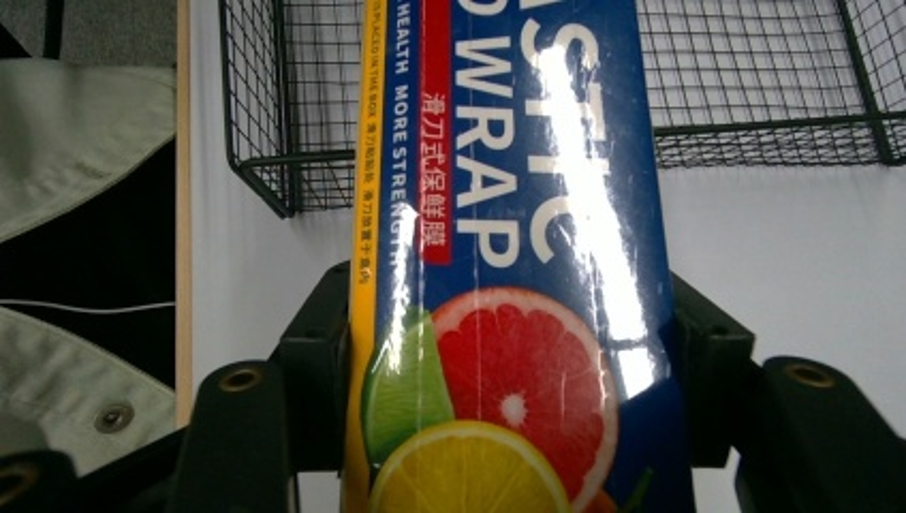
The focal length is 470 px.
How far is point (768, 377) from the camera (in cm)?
6.1
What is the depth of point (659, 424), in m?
0.062
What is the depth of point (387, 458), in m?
0.060
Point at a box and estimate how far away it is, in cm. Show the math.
Location: (513, 214)
Edge pixels: (353, 256), (665, 256)
Span in the image = 665 - 353 = 312 px
Real span: about 4.6 cm
Depth = focal length * real span / span in the image = 470 * 4.6 / 312 = 6.9 cm
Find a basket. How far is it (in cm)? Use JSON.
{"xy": [746, 97], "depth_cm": 29.0}
